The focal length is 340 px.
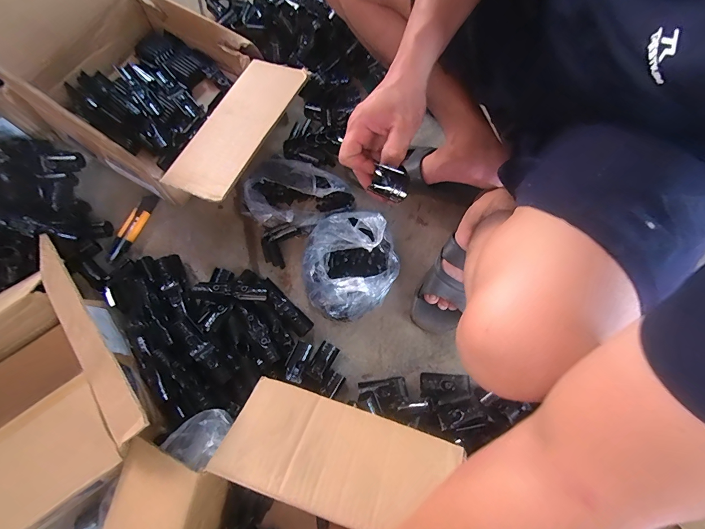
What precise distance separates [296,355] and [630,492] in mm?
469

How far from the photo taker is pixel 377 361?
2.049ft

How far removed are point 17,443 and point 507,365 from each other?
2.158 ft

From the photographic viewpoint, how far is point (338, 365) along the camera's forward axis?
24.23 inches

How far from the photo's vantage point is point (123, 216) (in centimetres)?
70.7

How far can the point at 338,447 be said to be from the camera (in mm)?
437

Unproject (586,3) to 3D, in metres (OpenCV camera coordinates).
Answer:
(0.214, -0.239, 0.316)

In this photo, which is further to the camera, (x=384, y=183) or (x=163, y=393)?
(x=163, y=393)

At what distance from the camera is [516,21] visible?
435 millimetres

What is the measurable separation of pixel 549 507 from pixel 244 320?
1.701 feet

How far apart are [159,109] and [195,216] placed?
0.218 meters

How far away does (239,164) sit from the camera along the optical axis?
0.563 meters

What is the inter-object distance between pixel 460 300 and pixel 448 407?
0.179m

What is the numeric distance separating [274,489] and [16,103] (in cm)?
86.6

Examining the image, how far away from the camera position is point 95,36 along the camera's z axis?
26.64 inches

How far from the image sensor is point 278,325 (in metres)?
0.617

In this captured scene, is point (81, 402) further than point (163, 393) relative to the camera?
No

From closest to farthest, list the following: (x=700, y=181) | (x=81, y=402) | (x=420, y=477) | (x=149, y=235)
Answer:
(x=700, y=181)
(x=420, y=477)
(x=81, y=402)
(x=149, y=235)

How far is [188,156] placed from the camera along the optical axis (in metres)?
0.602

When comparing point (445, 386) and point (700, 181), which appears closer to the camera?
point (700, 181)

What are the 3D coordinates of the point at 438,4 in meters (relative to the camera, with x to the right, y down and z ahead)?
(0.095, -0.286, 0.380)

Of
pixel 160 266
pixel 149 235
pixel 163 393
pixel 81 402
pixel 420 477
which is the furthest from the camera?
pixel 149 235

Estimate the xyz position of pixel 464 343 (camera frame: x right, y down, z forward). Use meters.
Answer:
(0.090, 0.064, 0.279)
